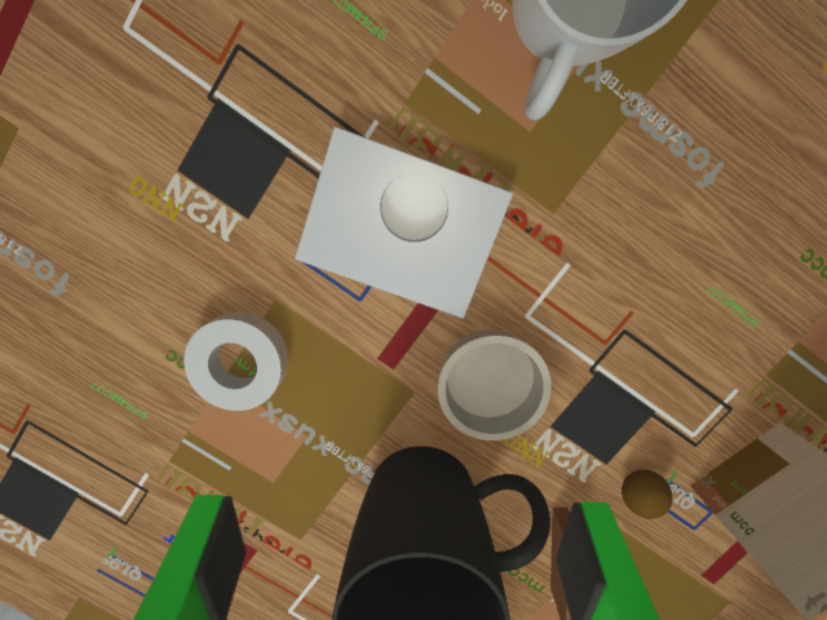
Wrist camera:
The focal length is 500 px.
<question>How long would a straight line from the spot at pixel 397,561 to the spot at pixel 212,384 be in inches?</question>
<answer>6.9</answer>
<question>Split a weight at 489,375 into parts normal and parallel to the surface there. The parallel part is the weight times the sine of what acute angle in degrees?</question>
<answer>0</answer>
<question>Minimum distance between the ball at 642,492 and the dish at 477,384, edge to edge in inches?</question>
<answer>3.3</answer>
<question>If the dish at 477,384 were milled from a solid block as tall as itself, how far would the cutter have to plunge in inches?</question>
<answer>0.8</answer>
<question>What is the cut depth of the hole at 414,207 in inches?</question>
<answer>0.5</answer>
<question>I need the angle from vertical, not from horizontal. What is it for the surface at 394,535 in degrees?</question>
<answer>1</answer>
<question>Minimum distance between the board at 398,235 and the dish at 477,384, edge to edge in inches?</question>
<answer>0.5</answer>
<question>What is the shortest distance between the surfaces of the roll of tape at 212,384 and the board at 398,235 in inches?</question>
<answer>2.0</answer>
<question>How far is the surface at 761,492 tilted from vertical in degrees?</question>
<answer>0</answer>
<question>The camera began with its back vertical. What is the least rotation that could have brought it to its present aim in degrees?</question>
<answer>75</answer>
